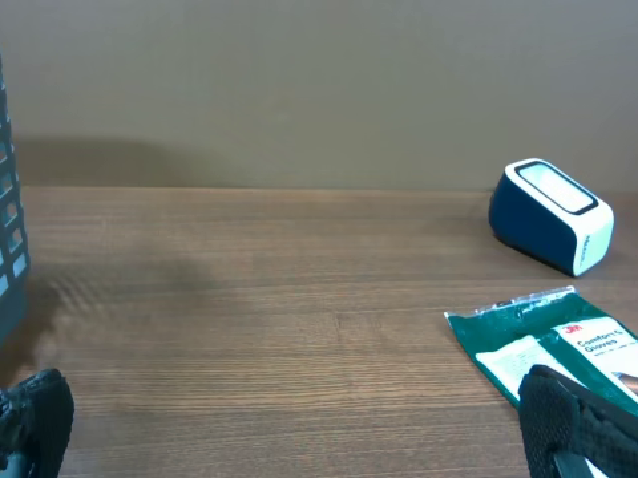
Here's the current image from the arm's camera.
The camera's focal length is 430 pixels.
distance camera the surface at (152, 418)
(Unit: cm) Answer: The surface at (152, 418) sits about 28.1 centimetres away.
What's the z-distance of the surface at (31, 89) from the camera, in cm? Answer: 51.9 centimetres from the camera.
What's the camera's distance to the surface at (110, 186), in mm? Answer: 595 millimetres, roughly.
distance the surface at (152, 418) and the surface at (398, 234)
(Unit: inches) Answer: Around 13.8 inches.
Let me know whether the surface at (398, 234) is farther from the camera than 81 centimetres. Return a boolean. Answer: false
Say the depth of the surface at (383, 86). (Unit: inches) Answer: 22.6 inches.
